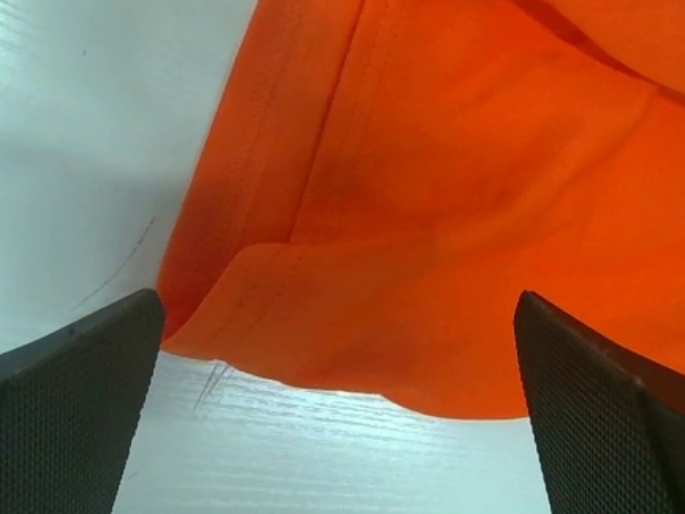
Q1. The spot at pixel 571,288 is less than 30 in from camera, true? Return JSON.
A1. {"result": true}

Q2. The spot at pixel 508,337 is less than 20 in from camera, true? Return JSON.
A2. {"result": true}

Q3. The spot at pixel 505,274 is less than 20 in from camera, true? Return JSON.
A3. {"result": true}

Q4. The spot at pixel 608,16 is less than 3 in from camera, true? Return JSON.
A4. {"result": false}

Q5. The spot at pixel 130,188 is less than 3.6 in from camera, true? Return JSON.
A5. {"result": false}

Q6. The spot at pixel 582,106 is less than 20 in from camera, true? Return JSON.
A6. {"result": true}

